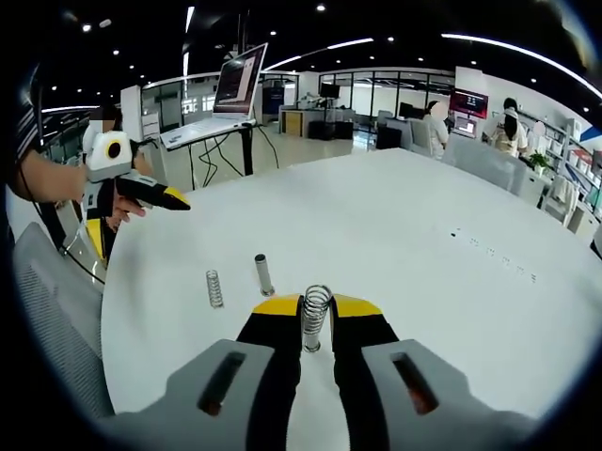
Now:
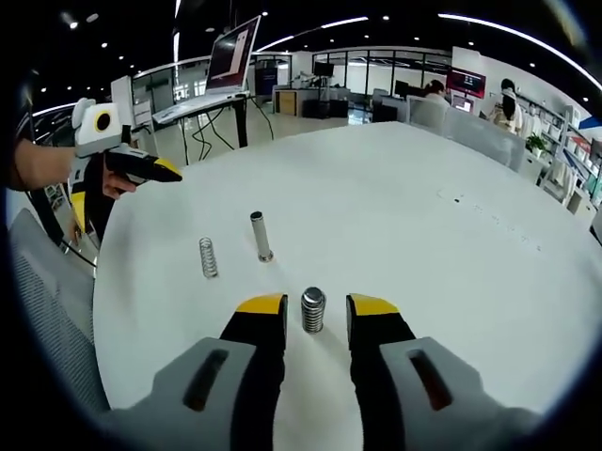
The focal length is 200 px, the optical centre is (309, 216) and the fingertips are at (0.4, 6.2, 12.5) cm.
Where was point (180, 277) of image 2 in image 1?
[187, 304]
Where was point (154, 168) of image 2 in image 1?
[164, 197]
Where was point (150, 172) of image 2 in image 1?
[159, 200]
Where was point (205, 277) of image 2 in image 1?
[211, 307]
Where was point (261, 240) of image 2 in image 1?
[264, 278]
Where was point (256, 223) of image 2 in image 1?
[260, 265]
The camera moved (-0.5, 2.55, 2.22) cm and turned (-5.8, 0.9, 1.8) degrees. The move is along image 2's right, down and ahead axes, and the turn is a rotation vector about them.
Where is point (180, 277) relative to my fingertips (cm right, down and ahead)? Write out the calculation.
Match in image 1: (187, 304)
Lens distortion: too large to triangulate
Depth by eye ≈ 18.4 cm
Right of the camera ≈ -14.7 cm
Down from the camera ≈ 7.0 cm
From the fingertips = (right, down, depth) - fingertips = (-14.7, 7.0, 18.4) - (0.4, 6.2, 12.5) = (-15.1, 0.8, 5.9) cm
Is that point where the fingertips would close? no
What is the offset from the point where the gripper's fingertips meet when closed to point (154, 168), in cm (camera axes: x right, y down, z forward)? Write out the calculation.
Match in image 1: (164, 197)
Lens distortion: too large to triangulate
Depth by eye ≈ 19.1 cm
Right of the camera ≈ -19.6 cm
Down from the camera ≈ -6.0 cm
From the fingertips = (right, down, depth) - fingertips = (-19.6, -6.0, 19.1) - (0.4, 6.2, 12.5) = (-20.0, -12.2, 6.6) cm
Is that point where the fingertips would close? no
